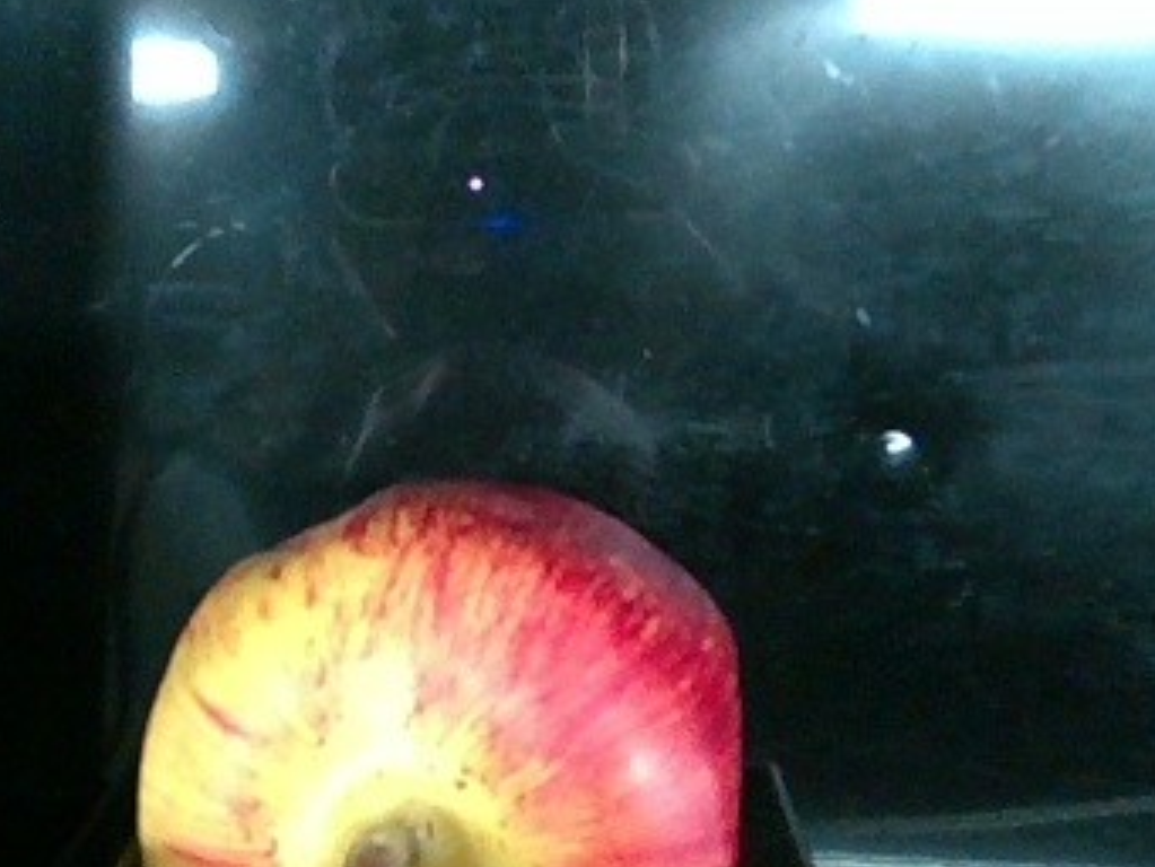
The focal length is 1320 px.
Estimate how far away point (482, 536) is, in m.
0.136
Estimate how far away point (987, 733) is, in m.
0.209
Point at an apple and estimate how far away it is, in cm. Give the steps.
Pixel: (442, 760)
Opposite edges: (140, 826), (736, 826)
Size in pixels = 736 - 140 = 596 px
Physical size ≈ 6.0 cm
Depth = focal length × physical size / size in pixels = 1320 × 6.0 / 596 = 13.3 cm
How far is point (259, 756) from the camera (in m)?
0.127
